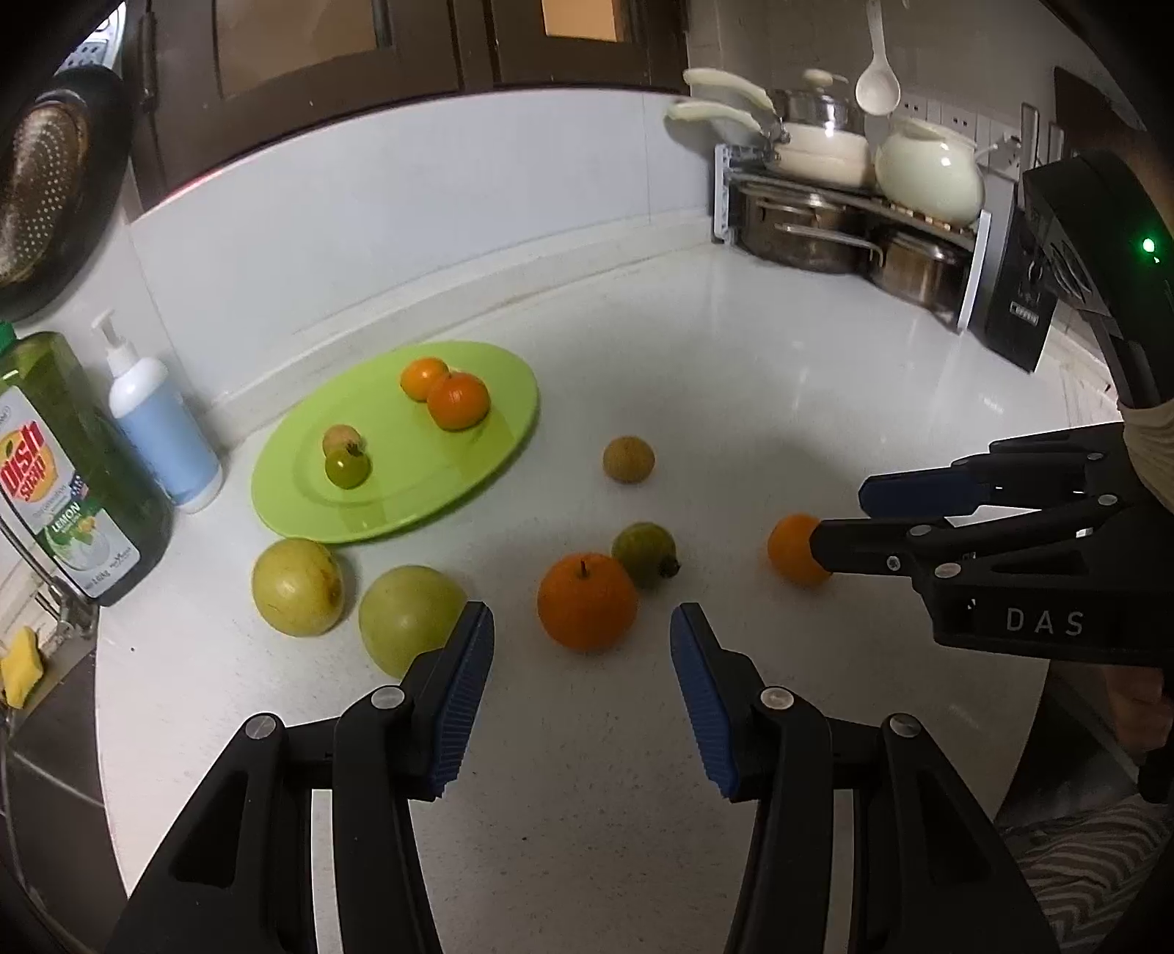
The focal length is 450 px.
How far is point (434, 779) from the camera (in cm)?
6.2
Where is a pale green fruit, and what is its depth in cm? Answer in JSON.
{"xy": [407, 618], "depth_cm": 15.9}
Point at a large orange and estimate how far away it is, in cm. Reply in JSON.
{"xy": [587, 603], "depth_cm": 16.7}
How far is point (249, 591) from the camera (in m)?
0.22
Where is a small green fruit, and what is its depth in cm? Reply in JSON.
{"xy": [643, 555], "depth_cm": 19.3}
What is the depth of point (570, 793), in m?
0.14
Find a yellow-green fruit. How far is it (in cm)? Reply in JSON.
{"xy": [297, 585], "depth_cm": 17.4}
